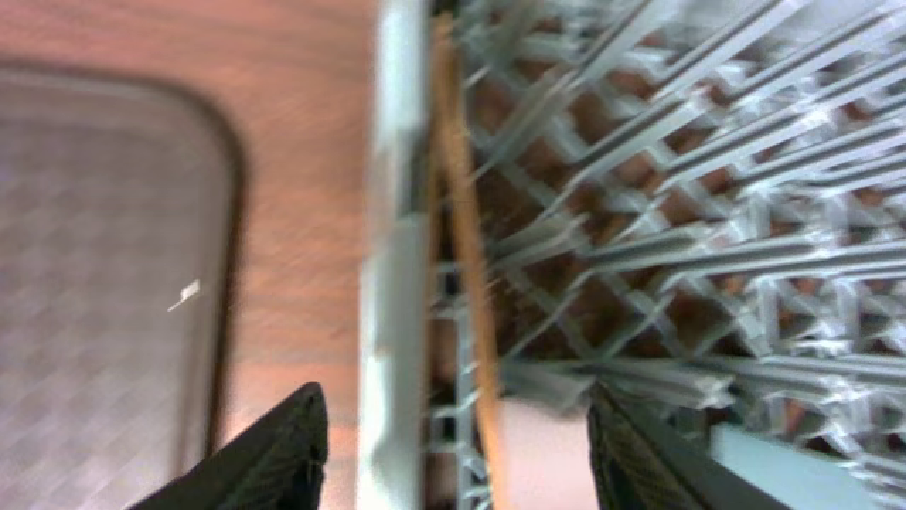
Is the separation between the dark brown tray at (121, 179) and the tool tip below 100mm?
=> no
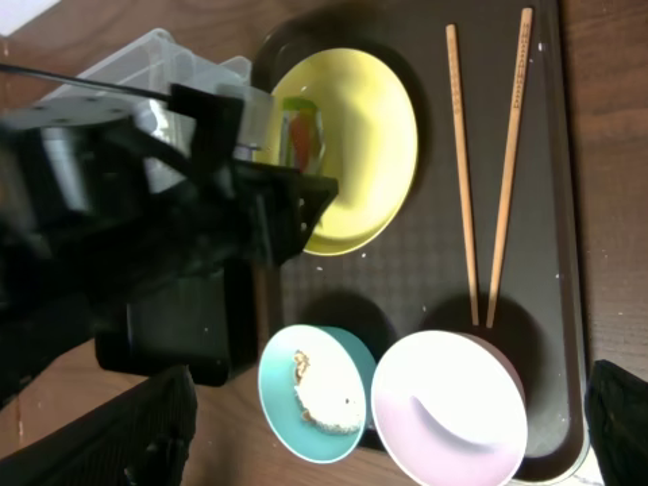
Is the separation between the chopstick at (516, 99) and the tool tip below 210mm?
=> no
